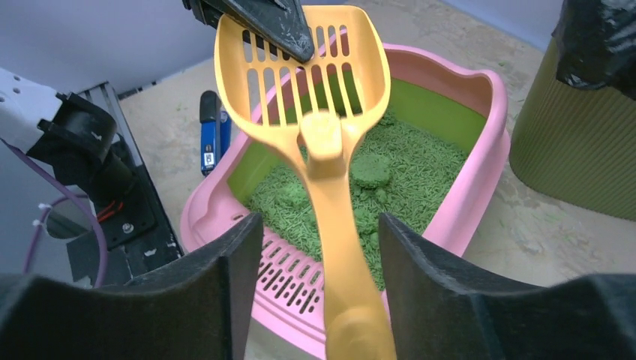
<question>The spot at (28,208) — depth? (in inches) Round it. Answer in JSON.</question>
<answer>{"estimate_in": 19}</answer>
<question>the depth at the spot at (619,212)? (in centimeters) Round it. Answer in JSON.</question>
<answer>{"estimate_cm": 39}</answer>
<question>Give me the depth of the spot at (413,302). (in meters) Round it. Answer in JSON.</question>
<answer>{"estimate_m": 0.09}</answer>
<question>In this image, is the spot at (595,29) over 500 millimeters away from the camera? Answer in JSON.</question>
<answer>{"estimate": false}</answer>
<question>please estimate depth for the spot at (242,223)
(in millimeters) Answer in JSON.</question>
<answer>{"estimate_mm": 127}</answer>
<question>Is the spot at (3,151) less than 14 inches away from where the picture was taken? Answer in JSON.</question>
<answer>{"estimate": false}</answer>
